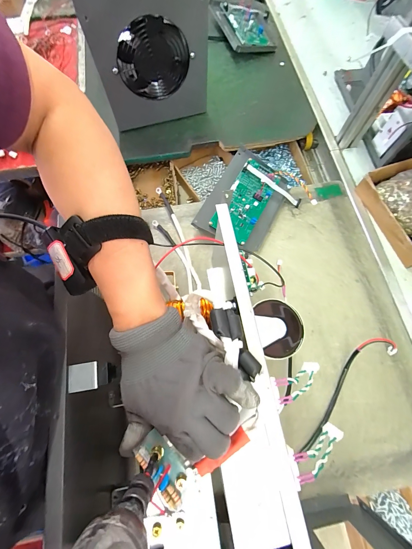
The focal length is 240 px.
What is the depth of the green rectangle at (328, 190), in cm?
57.8
